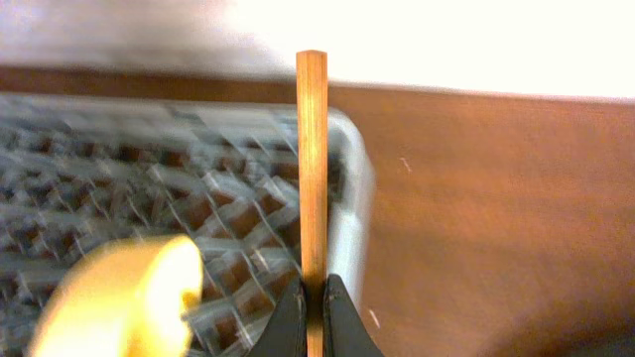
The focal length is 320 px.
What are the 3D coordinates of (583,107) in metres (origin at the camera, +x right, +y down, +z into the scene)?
(0.247, -0.067, 0.296)

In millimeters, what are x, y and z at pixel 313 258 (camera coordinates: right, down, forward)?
(-1, 22, 91)

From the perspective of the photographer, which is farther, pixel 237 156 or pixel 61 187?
pixel 61 187

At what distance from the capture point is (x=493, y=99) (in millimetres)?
315

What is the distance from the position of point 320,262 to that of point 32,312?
0.423 metres

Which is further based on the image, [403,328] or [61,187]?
[61,187]

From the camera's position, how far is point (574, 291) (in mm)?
266

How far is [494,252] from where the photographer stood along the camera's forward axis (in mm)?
285

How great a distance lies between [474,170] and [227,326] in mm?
280

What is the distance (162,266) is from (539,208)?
0.305 metres

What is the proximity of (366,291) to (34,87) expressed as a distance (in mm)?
530

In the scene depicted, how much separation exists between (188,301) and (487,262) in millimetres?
255

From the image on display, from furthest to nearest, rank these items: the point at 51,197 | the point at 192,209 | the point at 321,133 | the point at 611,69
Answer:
1. the point at 51,197
2. the point at 192,209
3. the point at 611,69
4. the point at 321,133

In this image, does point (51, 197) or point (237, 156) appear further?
point (51, 197)

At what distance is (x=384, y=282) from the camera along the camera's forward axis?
29.9 cm

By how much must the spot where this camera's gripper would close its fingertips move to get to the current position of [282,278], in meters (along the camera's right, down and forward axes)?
(-0.033, 0.060, 0.210)

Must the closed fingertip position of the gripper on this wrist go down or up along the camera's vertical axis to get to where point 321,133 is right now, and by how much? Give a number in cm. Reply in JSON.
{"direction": "up", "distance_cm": 4.6}

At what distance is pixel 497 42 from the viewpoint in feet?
0.833

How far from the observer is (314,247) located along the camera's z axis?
90 mm

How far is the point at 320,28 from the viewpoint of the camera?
0.907 ft

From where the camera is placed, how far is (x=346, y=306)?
0.072m

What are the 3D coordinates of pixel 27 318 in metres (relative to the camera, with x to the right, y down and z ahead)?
(-0.317, 0.152, 0.348)

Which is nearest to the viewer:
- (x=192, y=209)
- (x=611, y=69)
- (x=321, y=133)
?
(x=321, y=133)

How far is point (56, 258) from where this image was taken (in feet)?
1.179

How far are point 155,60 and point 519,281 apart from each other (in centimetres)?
44.8

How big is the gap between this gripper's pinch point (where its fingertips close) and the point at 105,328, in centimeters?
12.1

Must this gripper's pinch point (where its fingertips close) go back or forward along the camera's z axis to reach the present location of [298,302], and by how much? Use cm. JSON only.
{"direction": "back", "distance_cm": 1.9}
